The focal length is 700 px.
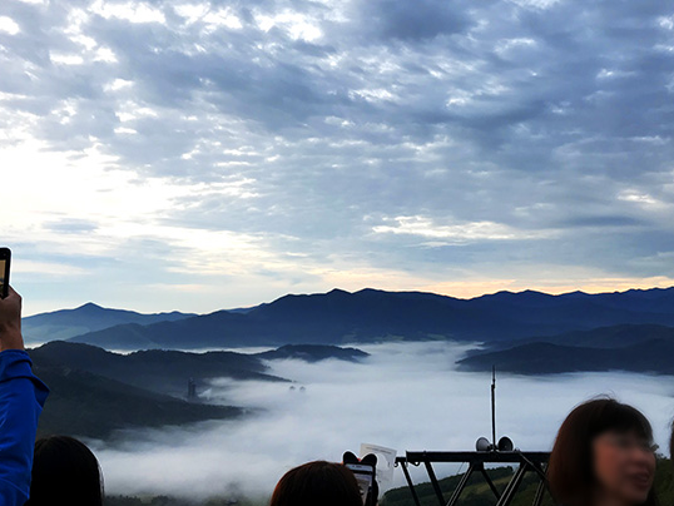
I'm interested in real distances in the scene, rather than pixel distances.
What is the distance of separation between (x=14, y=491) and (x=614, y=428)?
7.74 feet

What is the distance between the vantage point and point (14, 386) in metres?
2.00

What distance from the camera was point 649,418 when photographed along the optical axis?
10.3 feet

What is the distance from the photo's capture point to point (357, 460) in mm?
3775

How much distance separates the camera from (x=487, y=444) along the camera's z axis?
29.2 ft

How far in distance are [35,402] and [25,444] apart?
145 mm

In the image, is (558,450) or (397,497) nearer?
(558,450)

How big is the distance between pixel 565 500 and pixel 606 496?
18 cm

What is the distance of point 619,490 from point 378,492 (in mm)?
1264

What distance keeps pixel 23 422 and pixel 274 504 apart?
1.11 m

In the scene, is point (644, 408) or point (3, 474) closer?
point (3, 474)

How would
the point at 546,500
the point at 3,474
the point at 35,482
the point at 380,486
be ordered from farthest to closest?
the point at 546,500 → the point at 380,486 → the point at 35,482 → the point at 3,474

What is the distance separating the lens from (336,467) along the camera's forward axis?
2727 mm

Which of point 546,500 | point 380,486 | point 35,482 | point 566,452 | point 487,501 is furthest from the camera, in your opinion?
point 487,501

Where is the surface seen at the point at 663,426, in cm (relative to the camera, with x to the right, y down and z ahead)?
(134, 71, 284)

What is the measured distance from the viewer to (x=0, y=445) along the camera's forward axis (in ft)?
6.24

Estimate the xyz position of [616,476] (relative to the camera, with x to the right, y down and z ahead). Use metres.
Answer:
(1.20, 0.96, 2.99)

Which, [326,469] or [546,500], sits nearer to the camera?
[326,469]

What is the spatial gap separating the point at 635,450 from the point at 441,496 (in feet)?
18.5

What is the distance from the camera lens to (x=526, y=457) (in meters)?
8.29

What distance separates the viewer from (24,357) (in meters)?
2.10

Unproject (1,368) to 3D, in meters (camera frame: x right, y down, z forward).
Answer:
(-0.97, 0.34, 2.06)

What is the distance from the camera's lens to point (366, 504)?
3.62m
